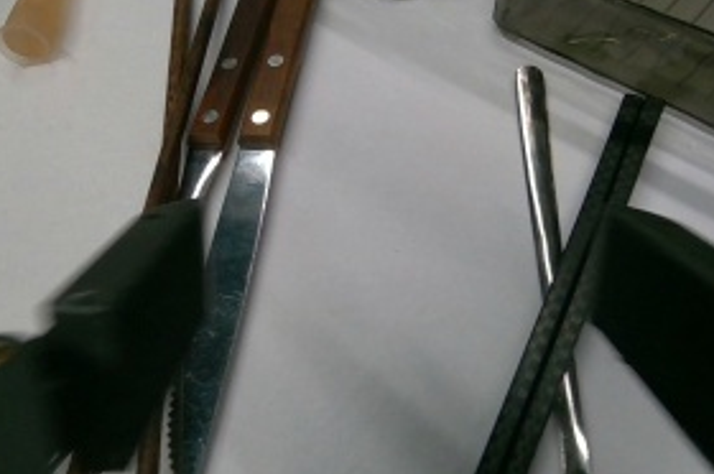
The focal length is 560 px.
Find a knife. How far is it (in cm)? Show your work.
Position in the image: (233, 248)
Edge pixels: (218, 223), (258, 232)
Size in the image = sqrt((258 - 218)**2 + (232 - 223)**2) = 41 px
Real size ~ 1.3 cm
Distance = focal length * real size / size in the image = 560 * 1.3 / 41 = 17.8 cm
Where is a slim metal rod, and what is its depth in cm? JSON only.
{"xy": [544, 207], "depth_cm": 16.6}
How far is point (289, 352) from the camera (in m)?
0.149
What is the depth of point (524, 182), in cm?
17.3
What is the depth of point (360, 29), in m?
0.224
